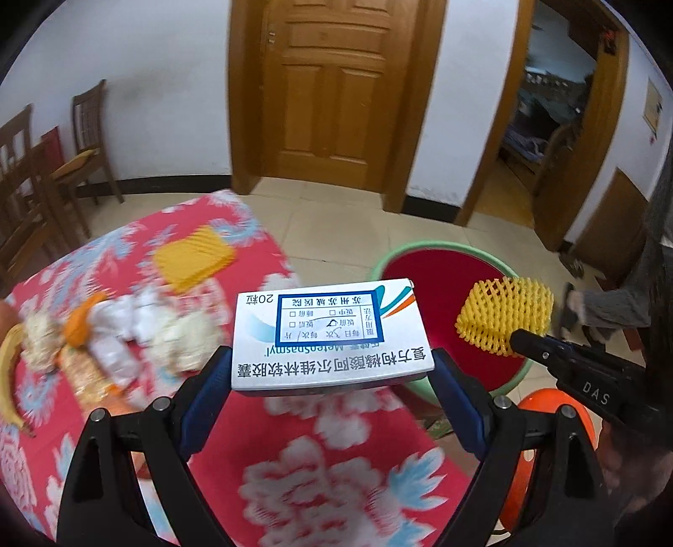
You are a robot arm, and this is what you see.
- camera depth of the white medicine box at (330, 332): 4.4 in
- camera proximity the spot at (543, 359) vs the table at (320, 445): the spot at (543, 359)
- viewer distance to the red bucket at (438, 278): 15.8 in
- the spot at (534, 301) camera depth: 6.2 in
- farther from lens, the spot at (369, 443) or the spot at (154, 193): the spot at (154, 193)
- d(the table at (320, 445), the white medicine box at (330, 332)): 4.3 in
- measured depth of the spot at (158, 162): 48.3 in
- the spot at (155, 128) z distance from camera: 41.6 in
